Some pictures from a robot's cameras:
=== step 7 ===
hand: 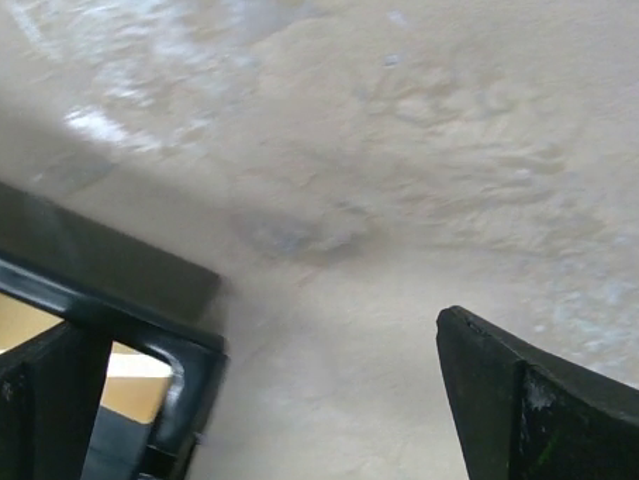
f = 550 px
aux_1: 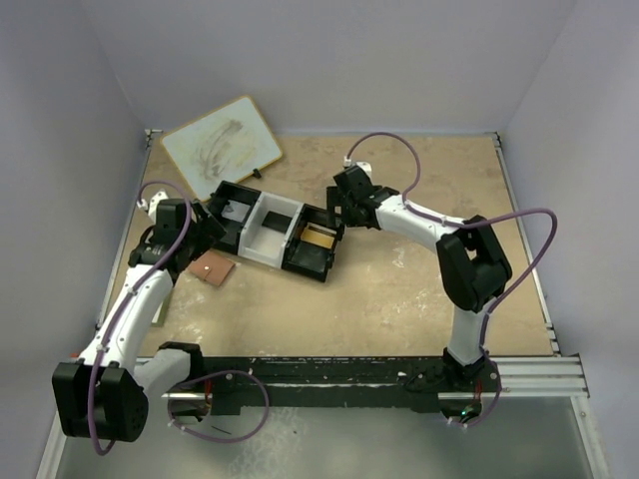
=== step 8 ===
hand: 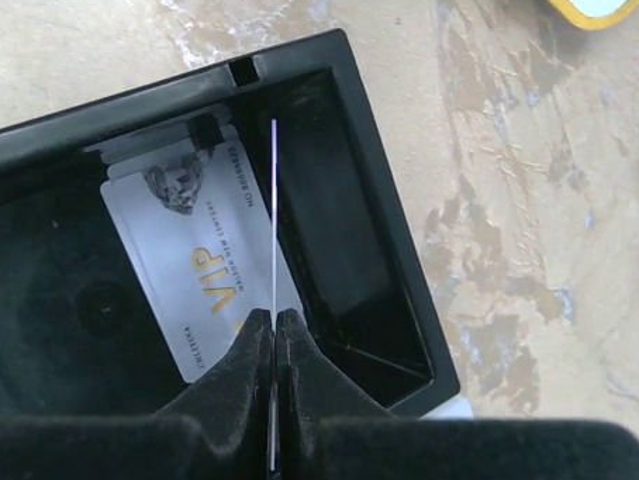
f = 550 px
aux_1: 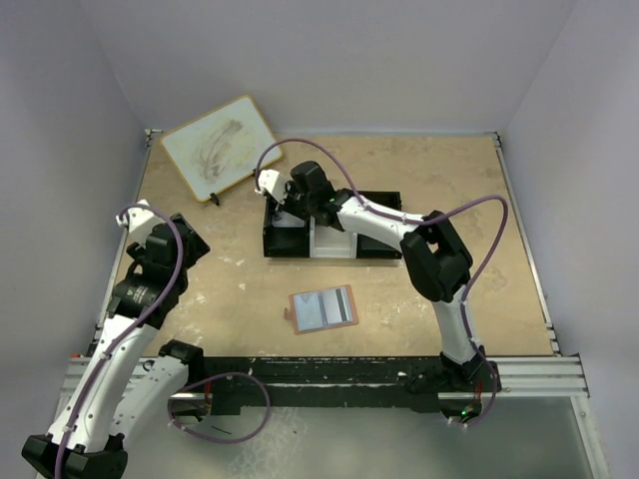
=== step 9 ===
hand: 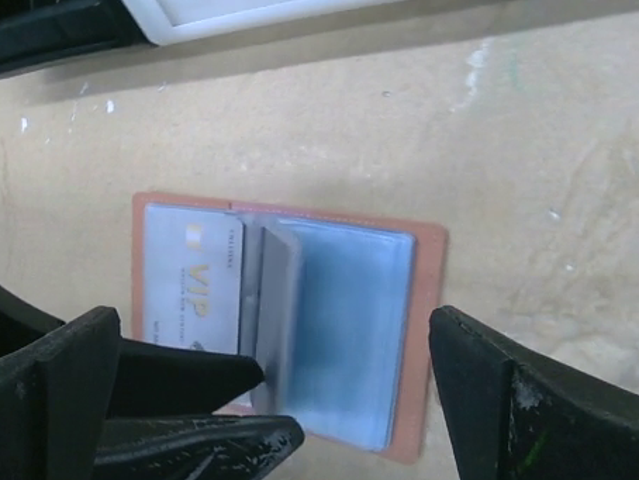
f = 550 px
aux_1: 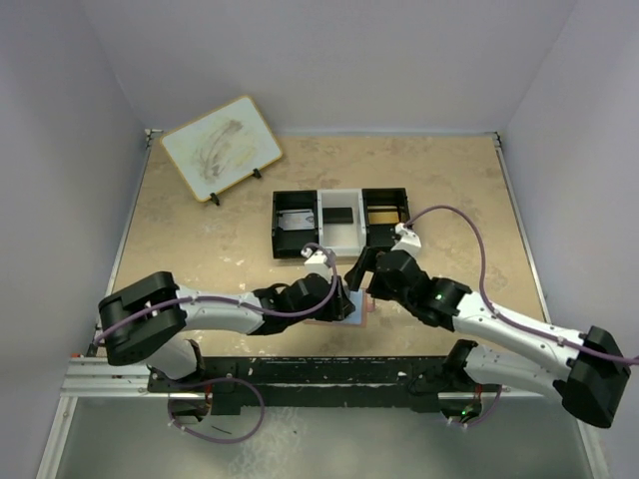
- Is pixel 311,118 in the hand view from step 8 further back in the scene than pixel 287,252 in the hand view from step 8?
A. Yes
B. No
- B. No
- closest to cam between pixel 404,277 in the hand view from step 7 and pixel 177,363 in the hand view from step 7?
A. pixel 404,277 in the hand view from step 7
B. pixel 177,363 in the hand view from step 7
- B. pixel 177,363 in the hand view from step 7
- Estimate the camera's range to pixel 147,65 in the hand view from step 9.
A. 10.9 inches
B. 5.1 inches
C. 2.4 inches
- A. 10.9 inches
